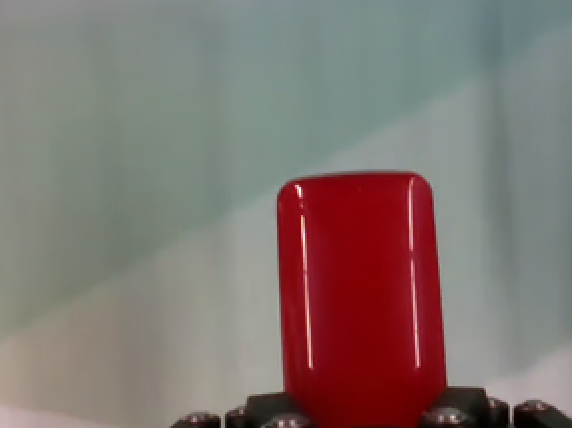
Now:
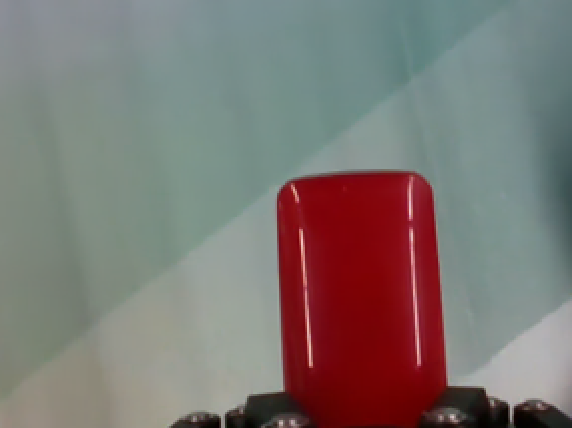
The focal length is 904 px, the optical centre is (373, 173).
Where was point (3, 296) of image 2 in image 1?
[34, 223]
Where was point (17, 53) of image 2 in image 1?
out of view
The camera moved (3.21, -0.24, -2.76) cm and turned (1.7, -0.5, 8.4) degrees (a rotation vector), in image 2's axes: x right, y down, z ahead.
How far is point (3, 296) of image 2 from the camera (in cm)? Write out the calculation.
Same point in image 1: (34, 223)
Lens distortion: small
With the camera's turn undone = (34, 223) rotated by (-1.7, 0.5, -8.4) degrees = (55, 298)
Disparity in x = 55 - 3 = 52 px
Pixels from centre = 55 - 373 = -318 px
Depth = (focal length × move right - pixels from centre × move ahead) / disparity = (904 × 3.21 - (-318) × (-2.76)) / 52 = (2901.84 - 877.68) / 52 = 2024.16 / 52 = 38.9 cm
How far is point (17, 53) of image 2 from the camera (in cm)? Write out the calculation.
Same point in image 1: out of view, so can't triangulate
Depth ≈ 38.0 cm
